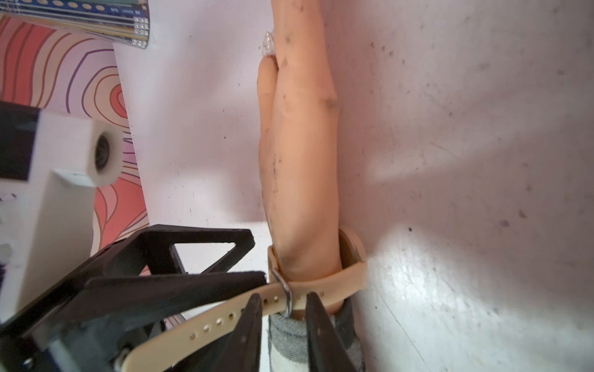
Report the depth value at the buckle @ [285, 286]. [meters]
Roughly 0.106 m.

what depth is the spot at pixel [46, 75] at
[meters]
Roughly 0.486 m.

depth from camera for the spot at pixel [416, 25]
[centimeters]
Roughly 9.3 cm.

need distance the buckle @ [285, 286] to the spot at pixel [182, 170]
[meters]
Roughly 0.283 m.

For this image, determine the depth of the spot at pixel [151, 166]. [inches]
Roughly 18.2 in.

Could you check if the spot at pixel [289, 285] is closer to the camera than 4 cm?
No.

